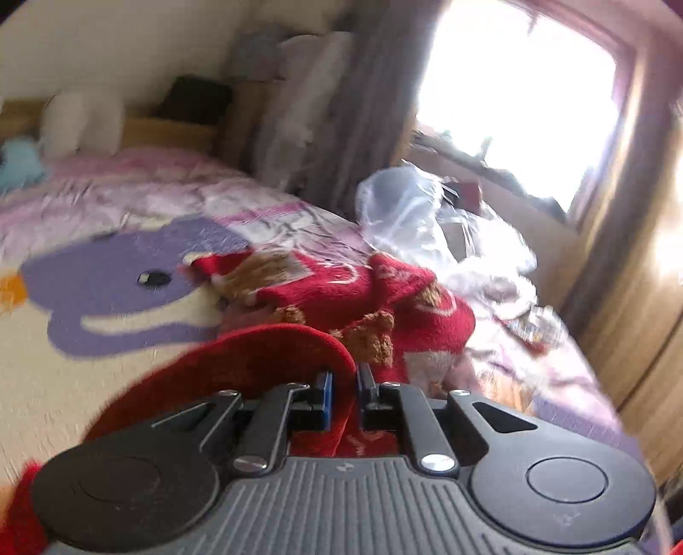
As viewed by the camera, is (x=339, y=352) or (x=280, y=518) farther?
(x=339, y=352)

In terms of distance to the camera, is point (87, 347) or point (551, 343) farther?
point (551, 343)

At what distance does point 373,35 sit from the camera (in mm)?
1251

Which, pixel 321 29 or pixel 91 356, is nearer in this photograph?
pixel 91 356

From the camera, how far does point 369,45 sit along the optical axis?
1.269 m

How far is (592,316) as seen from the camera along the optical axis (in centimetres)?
129.5

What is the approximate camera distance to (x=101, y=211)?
0.549m

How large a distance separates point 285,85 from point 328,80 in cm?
21.1

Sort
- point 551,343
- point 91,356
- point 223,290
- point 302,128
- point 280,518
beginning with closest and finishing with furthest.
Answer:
point 280,518 < point 91,356 < point 223,290 < point 551,343 < point 302,128

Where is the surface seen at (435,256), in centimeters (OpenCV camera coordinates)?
(27.9, -11.9, 96.5)

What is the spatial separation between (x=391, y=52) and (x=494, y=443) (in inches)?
69.65

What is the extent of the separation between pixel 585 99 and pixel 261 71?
6.561 ft

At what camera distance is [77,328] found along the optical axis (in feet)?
0.921

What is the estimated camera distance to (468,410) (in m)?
0.077

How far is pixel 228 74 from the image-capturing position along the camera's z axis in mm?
1351

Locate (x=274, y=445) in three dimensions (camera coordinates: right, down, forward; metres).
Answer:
(-0.015, 0.033, 0.063)

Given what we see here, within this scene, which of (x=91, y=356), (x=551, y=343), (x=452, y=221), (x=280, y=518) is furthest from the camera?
(x=452, y=221)

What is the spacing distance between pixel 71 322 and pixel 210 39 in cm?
164.7

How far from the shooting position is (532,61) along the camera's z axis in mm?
1363

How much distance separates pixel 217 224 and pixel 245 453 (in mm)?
702

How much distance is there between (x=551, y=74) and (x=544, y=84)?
0.358ft

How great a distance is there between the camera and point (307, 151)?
1.422 metres

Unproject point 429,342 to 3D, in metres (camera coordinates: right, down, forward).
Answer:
(0.102, 0.057, 0.374)
